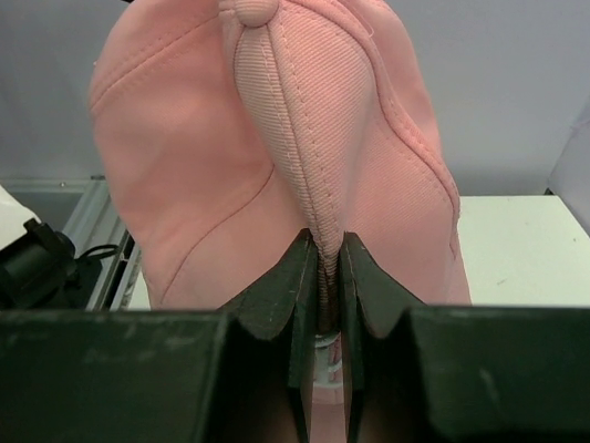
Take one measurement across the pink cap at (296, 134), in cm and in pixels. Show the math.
Physical span ~ 13.5 cm
Edges: (105, 172), (432, 108)
Apparent span = sqrt((432 - 105)**2 + (172 - 108)**2) = 333 px
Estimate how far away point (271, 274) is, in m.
0.101
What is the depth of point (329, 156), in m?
0.124
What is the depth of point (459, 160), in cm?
78.2
